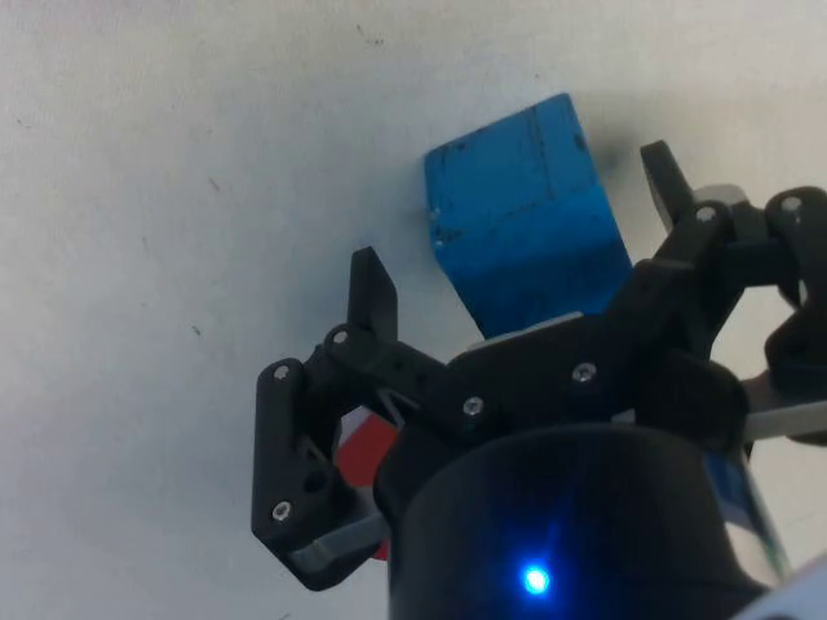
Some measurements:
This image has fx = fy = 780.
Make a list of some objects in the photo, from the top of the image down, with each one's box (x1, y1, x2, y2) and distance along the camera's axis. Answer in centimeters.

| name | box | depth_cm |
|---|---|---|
| blue block | [425, 94, 632, 337] | 21.1 |
| red block | [337, 415, 397, 559] | 33.6 |

